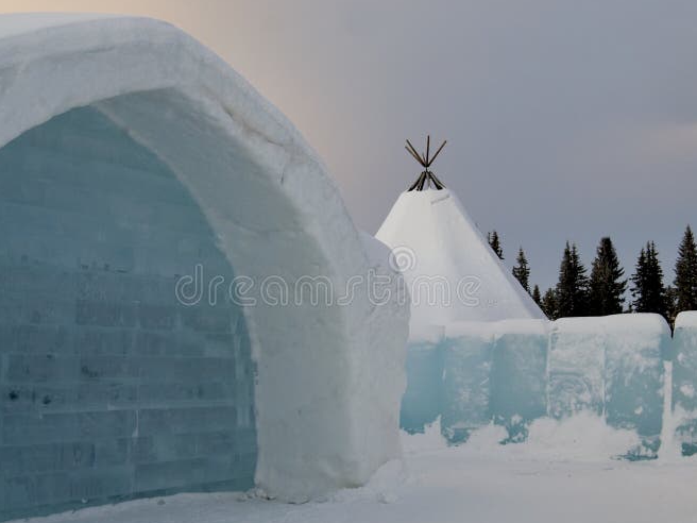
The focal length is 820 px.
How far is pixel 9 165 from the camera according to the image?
468 centimetres

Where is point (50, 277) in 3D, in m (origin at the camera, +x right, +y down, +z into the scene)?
(-1.80, 0.10, 4.92)

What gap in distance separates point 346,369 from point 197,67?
220cm

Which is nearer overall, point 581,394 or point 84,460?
point 84,460

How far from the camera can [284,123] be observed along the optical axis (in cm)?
524

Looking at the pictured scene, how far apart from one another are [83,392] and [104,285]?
69 centimetres

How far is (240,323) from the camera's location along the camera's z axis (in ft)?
19.6

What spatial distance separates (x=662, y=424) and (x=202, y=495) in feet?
16.0

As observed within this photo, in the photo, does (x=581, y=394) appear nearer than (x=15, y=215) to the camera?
No

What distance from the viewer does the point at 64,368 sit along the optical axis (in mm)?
4948

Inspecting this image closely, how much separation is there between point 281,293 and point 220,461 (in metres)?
1.26

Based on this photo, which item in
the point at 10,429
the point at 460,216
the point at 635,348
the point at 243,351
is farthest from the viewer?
the point at 460,216

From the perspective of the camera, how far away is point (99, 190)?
518 cm

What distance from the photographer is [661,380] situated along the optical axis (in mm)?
8281

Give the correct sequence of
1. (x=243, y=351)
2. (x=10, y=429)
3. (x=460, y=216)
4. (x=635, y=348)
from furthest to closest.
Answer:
1. (x=460, y=216)
2. (x=635, y=348)
3. (x=243, y=351)
4. (x=10, y=429)

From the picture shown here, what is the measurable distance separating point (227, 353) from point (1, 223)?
6.24 ft

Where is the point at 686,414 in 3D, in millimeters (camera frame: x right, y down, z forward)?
(3322, 1498, 8099)

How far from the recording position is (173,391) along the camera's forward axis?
18.2 ft

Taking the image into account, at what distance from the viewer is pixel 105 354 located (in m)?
5.19

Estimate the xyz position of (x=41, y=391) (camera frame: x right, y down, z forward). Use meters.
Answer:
(-1.82, 0.77, 4.83)

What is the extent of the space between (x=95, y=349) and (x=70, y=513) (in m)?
1.00

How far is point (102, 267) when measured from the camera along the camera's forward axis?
5.21m
